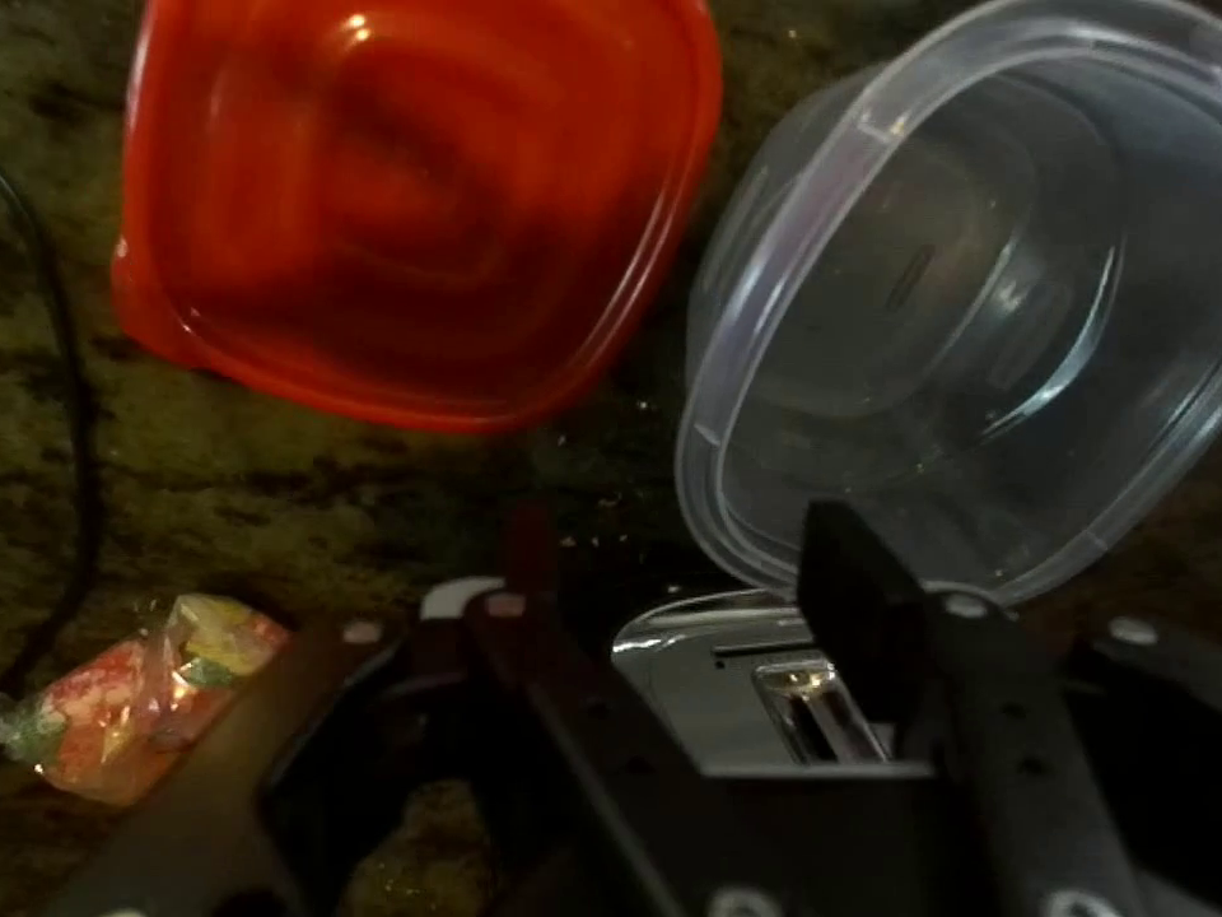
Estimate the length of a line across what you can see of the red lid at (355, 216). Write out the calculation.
Physical span: about 15.9 cm
Opposite edges: (122, 216), (686, 216)
Span in pixels = 686 - 122 = 564 px
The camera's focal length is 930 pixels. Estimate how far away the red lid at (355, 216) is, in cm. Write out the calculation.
Distance from the camera = focal length * physical span / span in pixels = 930 * 15.9 / 564 = 26.2 cm
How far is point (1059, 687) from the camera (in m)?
0.101
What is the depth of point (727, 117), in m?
0.281
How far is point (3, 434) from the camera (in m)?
0.293
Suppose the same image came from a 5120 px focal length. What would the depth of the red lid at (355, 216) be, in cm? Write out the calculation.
Distance from the camera = focal length * physical span / span in pixels = 5120 * 15.9 / 564 = 144.3 cm
